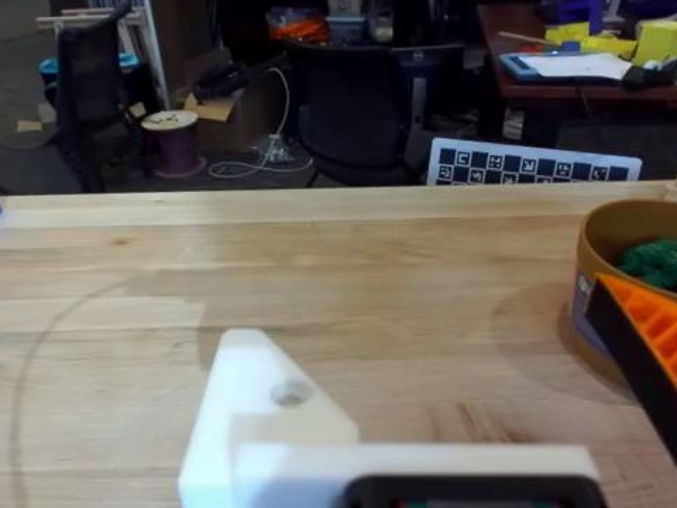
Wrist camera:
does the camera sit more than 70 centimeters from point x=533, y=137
yes
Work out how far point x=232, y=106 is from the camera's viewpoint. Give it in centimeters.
301.8
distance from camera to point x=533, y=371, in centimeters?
38.7
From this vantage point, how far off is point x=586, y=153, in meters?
1.548
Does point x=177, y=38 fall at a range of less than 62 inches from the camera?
no
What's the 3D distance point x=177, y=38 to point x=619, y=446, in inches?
138.0
